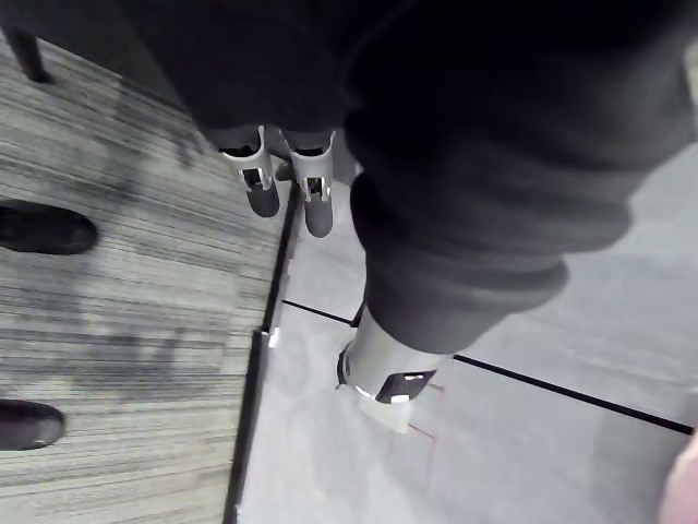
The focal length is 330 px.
Prompt: How far away does the spot at pixel (299,105) sit from the point where this was shot? Tell me briefly.
Response: Around 7.8 cm.

Prompt: Please identify which of the spot at pixel (509,147) and the spot at pixel (238,333) is nearest the camera. Tell me briefly.
Response: The nearer one is the spot at pixel (509,147).

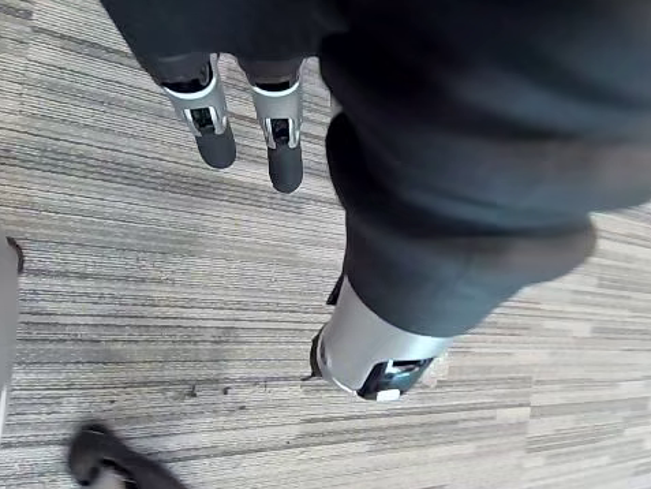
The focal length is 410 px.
Prompt: How far away does the spot at pixel (23,191) sit from the point where this was shot? Tell me briefly.
Response: Around 50.2 cm.

Prompt: Please identify which of the spot at pixel (333,426) and the spot at pixel (629,227) is nearest the camera. Tell me briefly.
Response: The nearer one is the spot at pixel (333,426).

